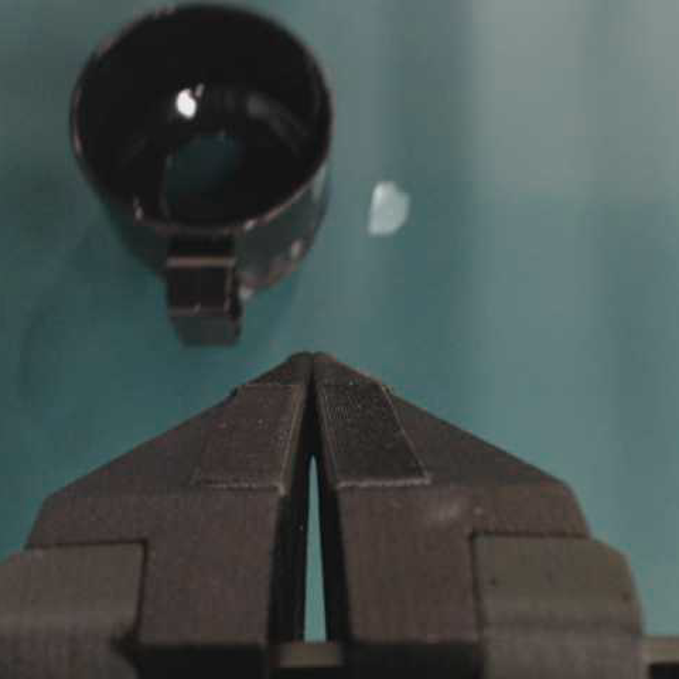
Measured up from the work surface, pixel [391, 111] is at 0.0 cm.
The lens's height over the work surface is 28.0 cm.
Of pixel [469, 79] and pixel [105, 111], pixel [105, 111] is higher.
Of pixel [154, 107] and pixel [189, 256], pixel [189, 256] is higher.
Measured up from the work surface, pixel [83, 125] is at 5.5 cm.
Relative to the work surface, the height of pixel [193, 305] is 6.0 cm.
